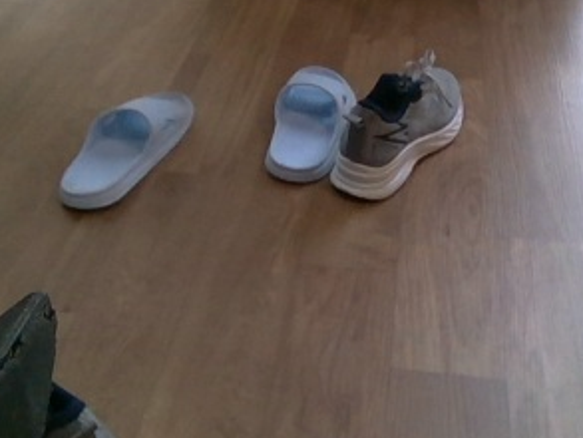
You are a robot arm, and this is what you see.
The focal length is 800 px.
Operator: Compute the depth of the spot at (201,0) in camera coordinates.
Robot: The distance between the lens and the spot at (201,0) is 142.2 cm.
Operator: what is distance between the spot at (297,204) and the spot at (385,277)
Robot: distance from the spot at (297,204) to the spot at (385,277) is roughly 15.8 cm
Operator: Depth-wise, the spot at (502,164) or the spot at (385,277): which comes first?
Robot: Comparing the spot at (502,164) with the spot at (385,277), the nearer to the camera is the spot at (385,277).
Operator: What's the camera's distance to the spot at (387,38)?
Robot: From where the picture was taken, the spot at (387,38) is about 129.4 cm away.
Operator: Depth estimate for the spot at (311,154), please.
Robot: The distance from the camera to the spot at (311,154) is 96.1 cm.
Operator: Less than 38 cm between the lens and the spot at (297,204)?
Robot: No
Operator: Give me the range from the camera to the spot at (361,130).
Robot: From the viewpoint of this photo, the spot at (361,130) is 92.2 cm away.
